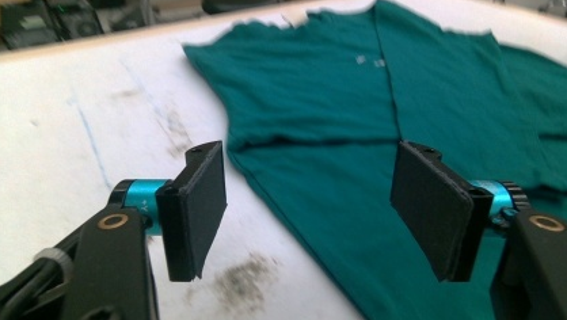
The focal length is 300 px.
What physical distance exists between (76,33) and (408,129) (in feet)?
5.11

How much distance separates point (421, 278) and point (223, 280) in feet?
0.33

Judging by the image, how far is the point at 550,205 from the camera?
0.598 feet

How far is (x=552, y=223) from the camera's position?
6.4cm

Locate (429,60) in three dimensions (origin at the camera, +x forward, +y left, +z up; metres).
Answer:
(0.335, -0.167, 0.114)

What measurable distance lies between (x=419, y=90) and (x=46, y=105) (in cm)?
33.4

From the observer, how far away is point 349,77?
291 millimetres

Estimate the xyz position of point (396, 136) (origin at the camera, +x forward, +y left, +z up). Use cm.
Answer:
(22.6, -8.7, 1.8)

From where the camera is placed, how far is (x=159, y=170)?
19.8 centimetres

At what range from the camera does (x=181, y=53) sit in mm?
330

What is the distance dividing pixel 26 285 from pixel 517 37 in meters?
0.56

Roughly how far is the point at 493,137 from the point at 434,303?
147 mm

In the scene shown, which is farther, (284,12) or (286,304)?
(284,12)

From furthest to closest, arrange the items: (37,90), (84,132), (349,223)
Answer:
(37,90) → (84,132) → (349,223)

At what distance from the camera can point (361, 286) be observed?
0.475 feet

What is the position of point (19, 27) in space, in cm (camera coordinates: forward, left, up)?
(107.7, 97.2, 48.7)

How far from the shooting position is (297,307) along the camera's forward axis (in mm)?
138

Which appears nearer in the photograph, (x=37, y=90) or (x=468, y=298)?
(x=468, y=298)

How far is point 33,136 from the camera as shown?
219 mm

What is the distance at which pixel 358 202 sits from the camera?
0.18 metres

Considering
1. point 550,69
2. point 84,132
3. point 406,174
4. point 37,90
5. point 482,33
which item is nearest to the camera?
point 406,174

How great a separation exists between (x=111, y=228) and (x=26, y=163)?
19.1 centimetres

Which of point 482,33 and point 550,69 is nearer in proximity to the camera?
point 550,69
